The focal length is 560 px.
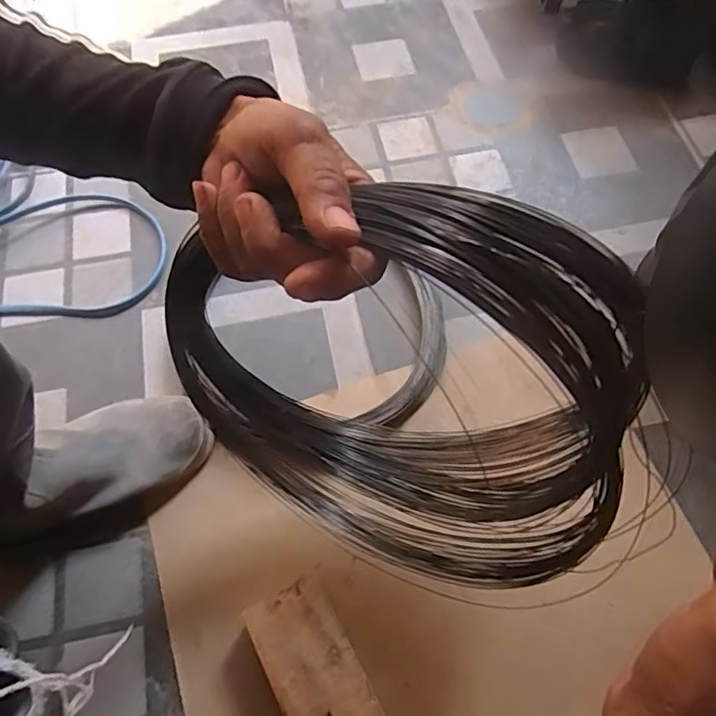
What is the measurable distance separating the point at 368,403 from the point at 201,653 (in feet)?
0.94

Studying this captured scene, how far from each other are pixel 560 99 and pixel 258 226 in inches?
29.29

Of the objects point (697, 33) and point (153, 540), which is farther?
point (697, 33)

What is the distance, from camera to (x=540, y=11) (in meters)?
0.93

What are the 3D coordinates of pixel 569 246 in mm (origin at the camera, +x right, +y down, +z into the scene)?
(95, -50, 251)

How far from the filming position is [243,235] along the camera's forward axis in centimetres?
24.9

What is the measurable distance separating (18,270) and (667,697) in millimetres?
764

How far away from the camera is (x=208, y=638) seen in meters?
0.51

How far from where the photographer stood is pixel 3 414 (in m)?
0.41

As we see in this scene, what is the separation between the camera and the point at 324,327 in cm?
65.7

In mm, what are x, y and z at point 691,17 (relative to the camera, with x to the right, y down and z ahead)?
(458, -468, 766)

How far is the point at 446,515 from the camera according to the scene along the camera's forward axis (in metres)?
0.45

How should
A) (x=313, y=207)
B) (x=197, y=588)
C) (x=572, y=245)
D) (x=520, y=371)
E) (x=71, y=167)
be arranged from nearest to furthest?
1. (x=313, y=207)
2. (x=572, y=245)
3. (x=71, y=167)
4. (x=197, y=588)
5. (x=520, y=371)

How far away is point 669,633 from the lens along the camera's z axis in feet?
0.74

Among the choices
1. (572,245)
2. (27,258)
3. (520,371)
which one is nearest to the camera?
(572,245)

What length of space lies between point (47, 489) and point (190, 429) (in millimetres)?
136

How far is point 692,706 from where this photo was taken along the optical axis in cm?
21.2

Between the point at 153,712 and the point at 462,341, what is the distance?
1.543 ft

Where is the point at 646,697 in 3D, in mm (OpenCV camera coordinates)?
(117, 138, 226)

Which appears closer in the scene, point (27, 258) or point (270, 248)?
point (270, 248)

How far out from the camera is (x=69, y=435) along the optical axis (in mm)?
532

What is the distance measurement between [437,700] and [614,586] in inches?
7.88

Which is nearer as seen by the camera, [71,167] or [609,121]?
[71,167]
